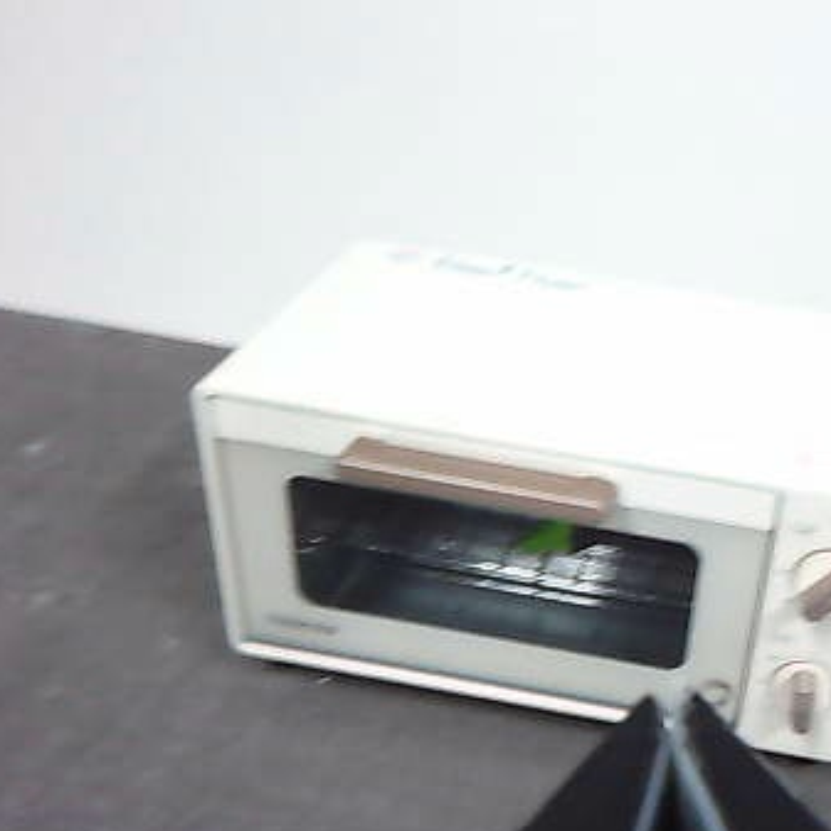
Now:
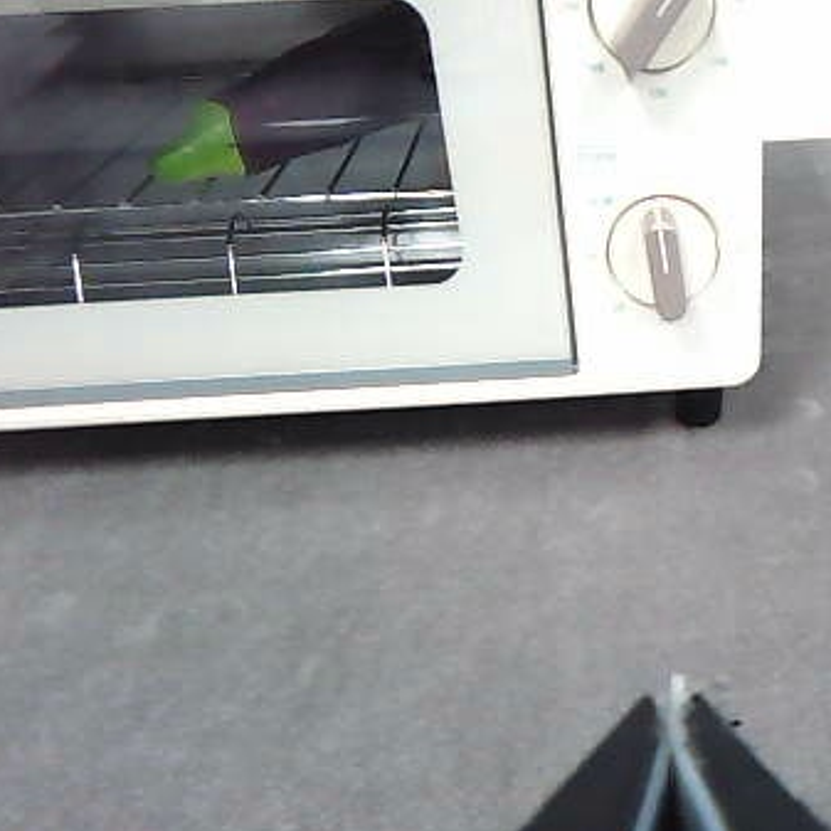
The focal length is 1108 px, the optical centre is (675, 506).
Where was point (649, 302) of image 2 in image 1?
[789, 710]
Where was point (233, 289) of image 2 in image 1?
[549, 640]
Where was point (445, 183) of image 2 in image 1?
[685, 617]
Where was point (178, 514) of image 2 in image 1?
[484, 755]
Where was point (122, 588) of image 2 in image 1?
[452, 808]
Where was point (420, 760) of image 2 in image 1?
out of view
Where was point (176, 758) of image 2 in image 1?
out of view
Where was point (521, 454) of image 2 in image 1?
hidden
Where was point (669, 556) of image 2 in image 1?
out of view
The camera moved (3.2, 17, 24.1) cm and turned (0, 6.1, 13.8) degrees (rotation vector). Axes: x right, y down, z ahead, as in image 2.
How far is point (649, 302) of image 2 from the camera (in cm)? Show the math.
Same point in image 1: (789, 710)
Lens distortion: small
With the camera's turn undone = (789, 710) rotated by (0, -6.1, -13.8) degrees = (717, 690)
Shift in y = 690 - 302 = 388 px
Pixels from centre = 690 - 506 = 184 px
Depth = (focal length · move down - pixels from centre · move ahead) / shift = (1108 · 17 - 184 · 24.1) / 388 = (18836 - 4434.4) / 388 = 14401.6 / 388 = 37.1 cm
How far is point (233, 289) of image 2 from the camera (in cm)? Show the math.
Same point in image 1: (549, 640)
Lens distortion: small
With the camera's turn undone = (549, 640) rotated by (0, -6.1, -13.8) degrees = (465, 683)
Shift in y = 683 - 289 = 394 px
Pixels from centre = 683 - 506 = 177 px
Depth = (focal length · move down - pixels from centre · move ahead) / shift = (1108 · 17 - 177 · 24.1) / 394 = (18836 - 4265.7) / 394 = 14570.3 / 394 = 37.0 cm
